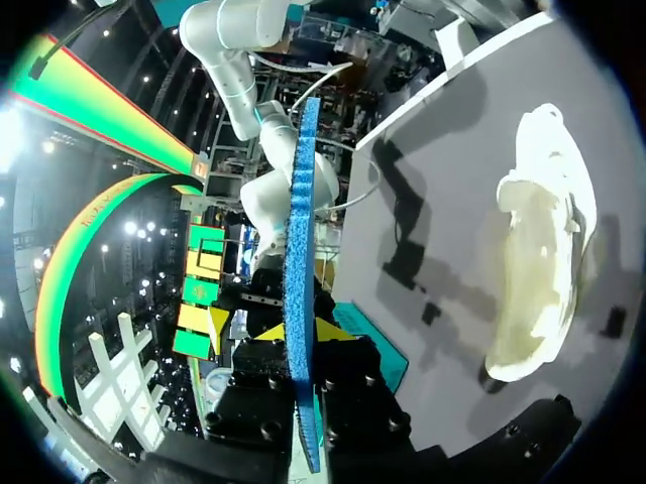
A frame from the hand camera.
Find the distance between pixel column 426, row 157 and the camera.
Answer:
16.2 in.
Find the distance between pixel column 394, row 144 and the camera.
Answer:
22.3 in.
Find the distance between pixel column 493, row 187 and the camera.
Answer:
9.3 in.
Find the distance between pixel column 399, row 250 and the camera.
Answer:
19.4 in.
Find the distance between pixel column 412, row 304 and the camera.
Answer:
16.0 in.
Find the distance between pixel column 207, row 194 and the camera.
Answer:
83.2 in.
